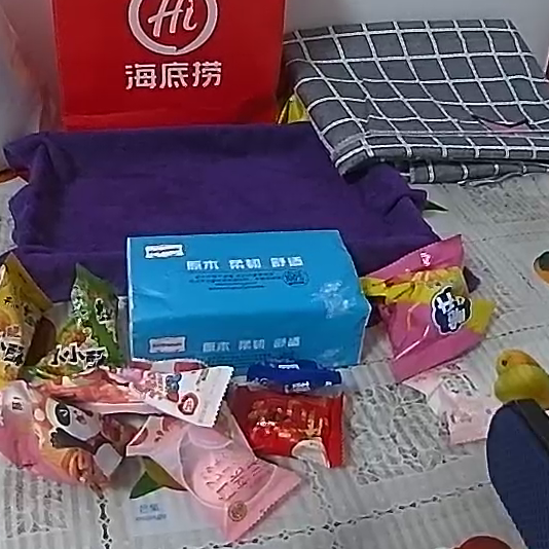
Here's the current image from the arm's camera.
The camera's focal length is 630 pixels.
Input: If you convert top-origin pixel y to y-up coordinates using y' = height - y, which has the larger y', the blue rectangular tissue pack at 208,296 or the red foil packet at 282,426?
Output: The blue rectangular tissue pack.
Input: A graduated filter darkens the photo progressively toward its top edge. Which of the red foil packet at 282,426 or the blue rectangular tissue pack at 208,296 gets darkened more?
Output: The blue rectangular tissue pack.
